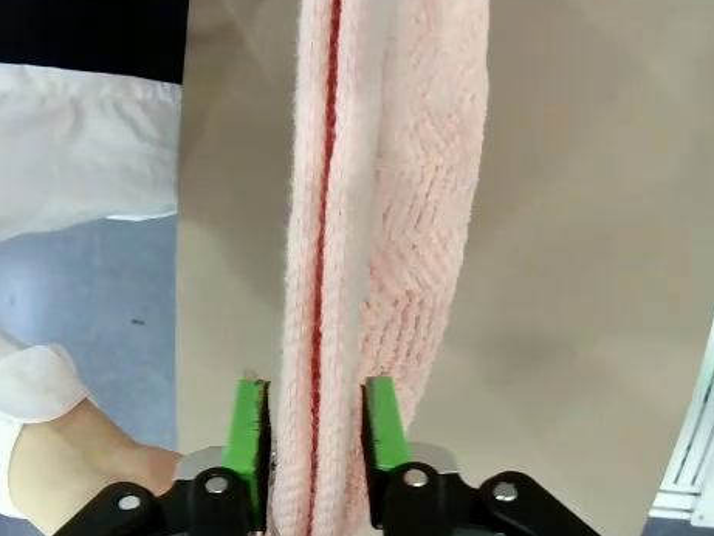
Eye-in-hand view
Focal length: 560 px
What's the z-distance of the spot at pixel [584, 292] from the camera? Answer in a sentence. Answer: As far as I can tell, the spot at pixel [584, 292] is 52.7 centimeters from the camera.
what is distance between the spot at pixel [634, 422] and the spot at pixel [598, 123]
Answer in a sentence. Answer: Measured point to point, the spot at pixel [634, 422] and the spot at pixel [598, 123] are 31.2 centimeters apart.
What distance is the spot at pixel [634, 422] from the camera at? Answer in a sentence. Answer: The estimated depth of the spot at pixel [634, 422] from the camera is 54.0 centimeters.
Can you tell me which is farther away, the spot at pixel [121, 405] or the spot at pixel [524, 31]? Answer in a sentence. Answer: Of the spot at pixel [121, 405] and the spot at pixel [524, 31], the one with the larger depth is the spot at pixel [121, 405].
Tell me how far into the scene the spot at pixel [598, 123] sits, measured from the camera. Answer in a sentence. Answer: From the viewpoint of this photo, the spot at pixel [598, 123] is 49.1 centimeters away.
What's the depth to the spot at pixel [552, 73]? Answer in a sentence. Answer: Looking through the camera, the spot at pixel [552, 73] is about 49.2 centimeters away.
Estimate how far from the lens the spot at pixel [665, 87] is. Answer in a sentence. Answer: The spot at pixel [665, 87] appears at a camera distance of 46.6 centimeters.
